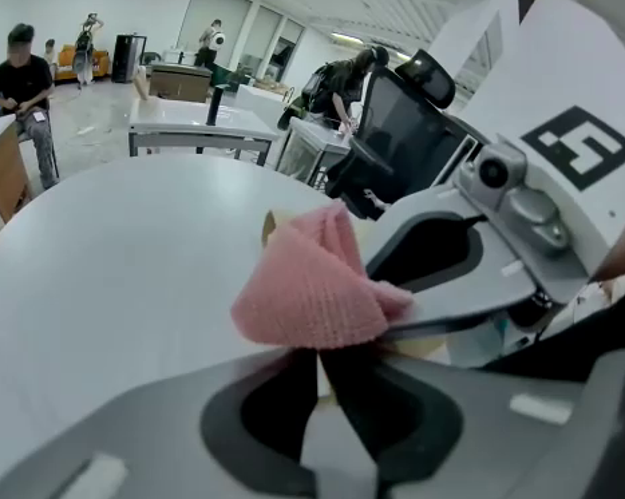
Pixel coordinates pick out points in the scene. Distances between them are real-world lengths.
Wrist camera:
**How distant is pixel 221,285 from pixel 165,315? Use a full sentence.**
A straight line from pixel 165,315 to pixel 221,285 would be 5.3 cm long.

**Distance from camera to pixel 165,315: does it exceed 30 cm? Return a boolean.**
False

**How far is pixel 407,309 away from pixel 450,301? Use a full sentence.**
A straight line from pixel 407,309 to pixel 450,301 would be 2.2 cm long.

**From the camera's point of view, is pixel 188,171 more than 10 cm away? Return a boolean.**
True

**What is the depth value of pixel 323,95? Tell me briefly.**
Pixel 323,95 appears at a camera distance of 152.6 cm.

